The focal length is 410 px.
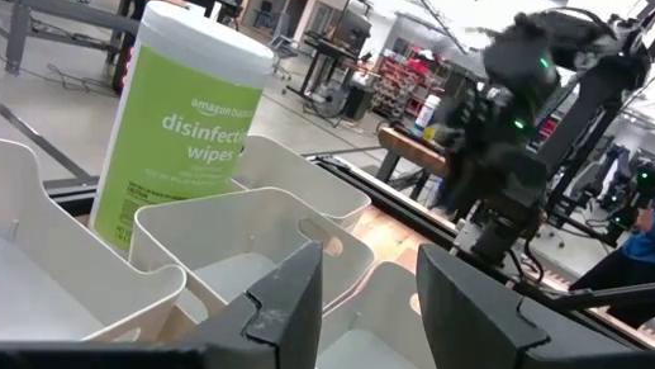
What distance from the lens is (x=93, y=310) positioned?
0.293 m

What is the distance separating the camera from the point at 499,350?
6.4 cm

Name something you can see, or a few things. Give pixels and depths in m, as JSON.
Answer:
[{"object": "tall green canister", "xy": [175, 126], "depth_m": 0.314}]

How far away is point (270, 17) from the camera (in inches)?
199.49

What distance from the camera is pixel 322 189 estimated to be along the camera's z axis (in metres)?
0.575

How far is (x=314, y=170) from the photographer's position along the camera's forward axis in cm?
57.8

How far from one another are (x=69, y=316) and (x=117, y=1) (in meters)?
4.025

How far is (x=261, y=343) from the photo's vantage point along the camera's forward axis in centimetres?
5.8

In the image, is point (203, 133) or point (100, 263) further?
point (203, 133)

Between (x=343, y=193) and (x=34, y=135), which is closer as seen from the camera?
(x=343, y=193)

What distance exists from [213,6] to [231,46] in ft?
12.296

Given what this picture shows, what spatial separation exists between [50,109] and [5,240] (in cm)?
277.0

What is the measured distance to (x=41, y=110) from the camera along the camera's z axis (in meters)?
2.531

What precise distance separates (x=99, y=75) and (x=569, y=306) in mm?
3903

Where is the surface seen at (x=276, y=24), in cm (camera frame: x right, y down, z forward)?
(-61.7, -194.9, 508.4)

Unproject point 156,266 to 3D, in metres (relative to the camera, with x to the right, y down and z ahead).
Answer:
(-0.113, 0.055, 0.272)

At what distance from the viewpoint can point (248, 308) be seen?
7.0 cm

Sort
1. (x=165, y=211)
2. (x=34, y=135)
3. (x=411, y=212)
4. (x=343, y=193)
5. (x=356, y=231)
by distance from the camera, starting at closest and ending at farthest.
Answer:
(x=165, y=211), (x=343, y=193), (x=356, y=231), (x=411, y=212), (x=34, y=135)
